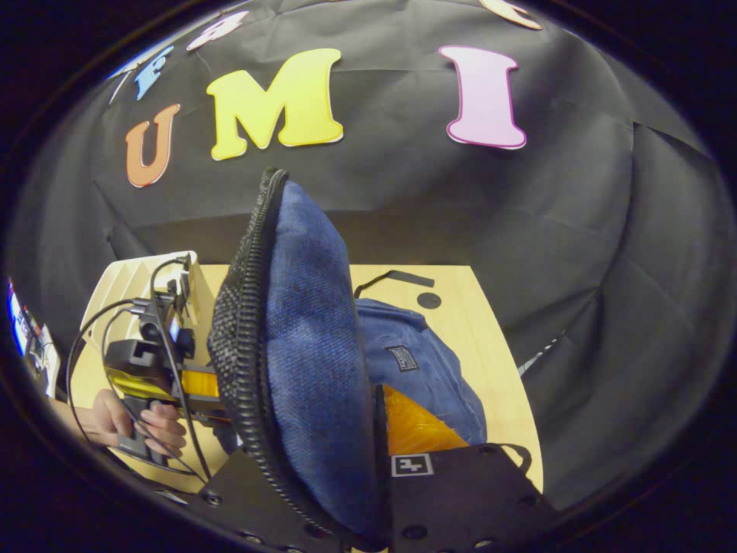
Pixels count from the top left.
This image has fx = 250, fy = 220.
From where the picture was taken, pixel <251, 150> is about 51 cm away.
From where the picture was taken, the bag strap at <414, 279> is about 64 cm away.
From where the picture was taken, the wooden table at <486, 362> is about 41 cm away.
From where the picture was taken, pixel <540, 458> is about 22 cm away.
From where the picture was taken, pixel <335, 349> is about 6 cm away.
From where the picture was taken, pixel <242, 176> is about 55 cm away.
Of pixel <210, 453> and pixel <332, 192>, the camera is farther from pixel <332, 192>.
